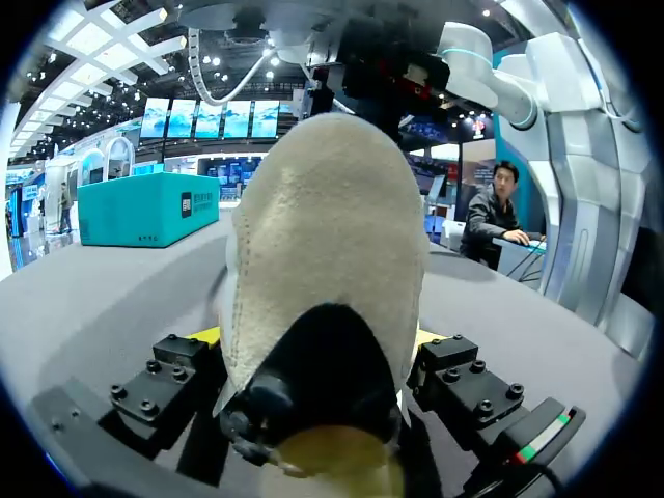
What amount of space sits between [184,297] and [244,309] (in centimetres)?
16.4

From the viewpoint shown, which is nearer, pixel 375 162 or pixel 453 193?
pixel 375 162

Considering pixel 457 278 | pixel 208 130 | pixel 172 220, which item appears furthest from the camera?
pixel 208 130

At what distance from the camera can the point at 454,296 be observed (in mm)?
224

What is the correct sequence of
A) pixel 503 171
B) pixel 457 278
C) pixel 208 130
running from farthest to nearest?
1. pixel 208 130
2. pixel 503 171
3. pixel 457 278

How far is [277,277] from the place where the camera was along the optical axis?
0.223 feet

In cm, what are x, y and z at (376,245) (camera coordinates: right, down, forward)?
(1.6, -0.1, 7.0)

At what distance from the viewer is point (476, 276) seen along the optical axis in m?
0.290

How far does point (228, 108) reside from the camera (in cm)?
392.8

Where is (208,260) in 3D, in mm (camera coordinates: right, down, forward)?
(-173, 18, 292)

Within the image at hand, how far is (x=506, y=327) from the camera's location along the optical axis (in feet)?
0.491

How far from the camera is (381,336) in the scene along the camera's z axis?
68 millimetres

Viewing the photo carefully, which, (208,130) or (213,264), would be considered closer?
(213,264)

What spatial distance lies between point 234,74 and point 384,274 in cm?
515.0

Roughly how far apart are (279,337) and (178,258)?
11.97 inches

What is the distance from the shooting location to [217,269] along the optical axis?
0.865 feet

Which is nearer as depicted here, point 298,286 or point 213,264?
point 298,286

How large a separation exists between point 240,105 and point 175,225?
16.662 feet

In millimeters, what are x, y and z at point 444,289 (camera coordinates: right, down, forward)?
(148, 51, 241)

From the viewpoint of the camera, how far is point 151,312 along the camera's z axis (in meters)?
0.145

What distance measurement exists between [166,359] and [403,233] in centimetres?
10.6

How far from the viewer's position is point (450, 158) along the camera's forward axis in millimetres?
4068
